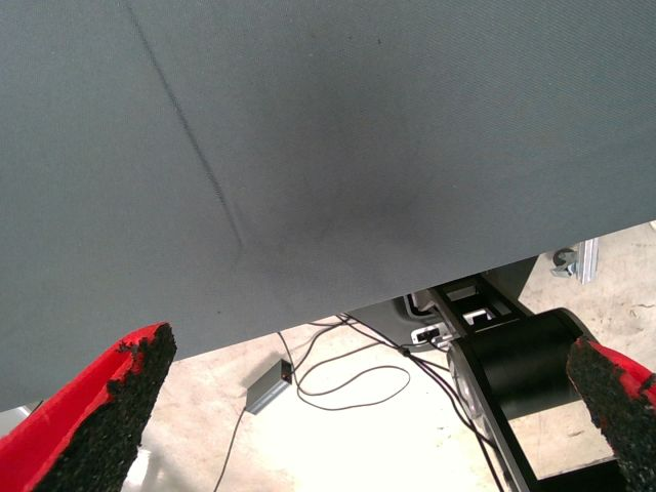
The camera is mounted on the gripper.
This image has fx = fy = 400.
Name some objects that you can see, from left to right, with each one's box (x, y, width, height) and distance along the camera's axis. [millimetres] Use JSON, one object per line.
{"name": "gray power adapter", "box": [245, 359, 47, 55], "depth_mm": 1497}
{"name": "black metal machine", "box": [413, 275, 212, 217], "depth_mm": 526}
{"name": "silver metal bracket", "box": [551, 238, 48, 47], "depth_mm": 1298}

